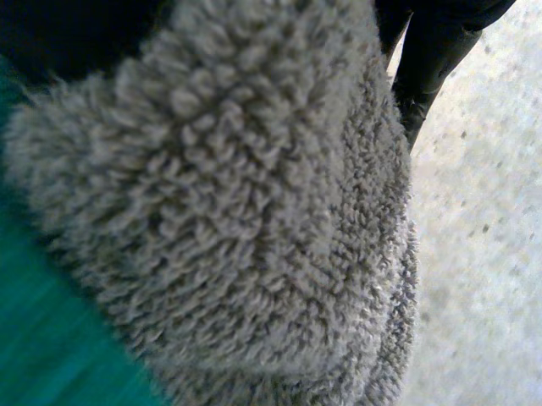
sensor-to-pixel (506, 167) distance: 45.1 cm
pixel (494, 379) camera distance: 39.7 cm
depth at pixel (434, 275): 42.9 cm
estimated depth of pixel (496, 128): 46.4 cm
